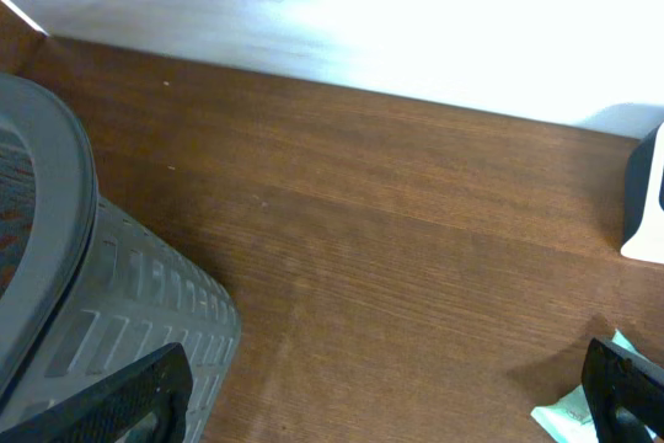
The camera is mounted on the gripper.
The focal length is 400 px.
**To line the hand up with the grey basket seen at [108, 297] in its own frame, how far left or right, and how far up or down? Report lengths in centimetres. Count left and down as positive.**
(13.0, 4.0)

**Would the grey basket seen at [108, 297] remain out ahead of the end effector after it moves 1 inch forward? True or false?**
True.

